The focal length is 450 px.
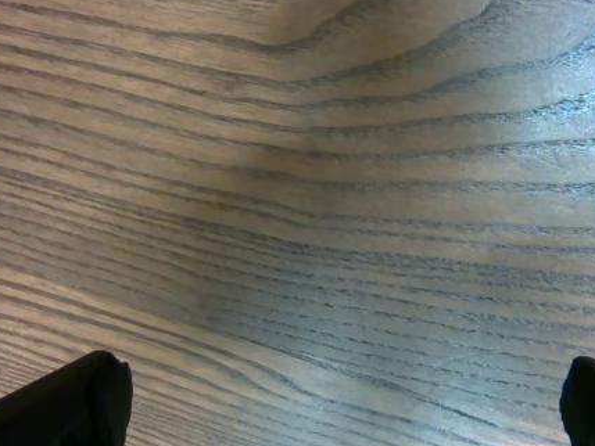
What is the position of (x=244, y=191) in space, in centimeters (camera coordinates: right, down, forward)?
(-1.6, -1.0, 14.6)

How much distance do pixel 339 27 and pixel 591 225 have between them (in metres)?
0.089

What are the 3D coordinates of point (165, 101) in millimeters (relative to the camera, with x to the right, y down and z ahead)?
(-41, -38, 146)

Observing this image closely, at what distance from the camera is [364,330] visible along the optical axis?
0.146m

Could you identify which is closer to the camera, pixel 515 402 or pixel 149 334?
pixel 515 402

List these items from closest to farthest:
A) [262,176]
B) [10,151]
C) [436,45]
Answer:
[436,45] < [262,176] < [10,151]

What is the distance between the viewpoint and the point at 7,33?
157mm

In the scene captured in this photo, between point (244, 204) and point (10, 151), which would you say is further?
point (10, 151)

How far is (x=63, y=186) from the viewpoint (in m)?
0.166

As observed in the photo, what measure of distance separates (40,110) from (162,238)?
0.060 m

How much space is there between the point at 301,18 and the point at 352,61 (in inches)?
0.75

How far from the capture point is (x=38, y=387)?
0.260ft

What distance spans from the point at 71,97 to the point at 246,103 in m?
0.062

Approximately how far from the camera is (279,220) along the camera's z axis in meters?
0.145

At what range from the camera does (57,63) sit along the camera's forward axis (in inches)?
6.06

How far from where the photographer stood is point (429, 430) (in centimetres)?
14.8

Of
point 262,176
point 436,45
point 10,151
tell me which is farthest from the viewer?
point 10,151

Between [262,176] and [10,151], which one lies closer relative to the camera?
[262,176]

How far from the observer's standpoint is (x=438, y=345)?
14.0 centimetres

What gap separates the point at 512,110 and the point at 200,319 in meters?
0.122

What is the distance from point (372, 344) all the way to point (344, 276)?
0.025m

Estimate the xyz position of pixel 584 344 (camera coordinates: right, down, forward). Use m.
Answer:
(0.085, 0.036, 0.126)

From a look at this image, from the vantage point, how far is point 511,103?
0.380ft
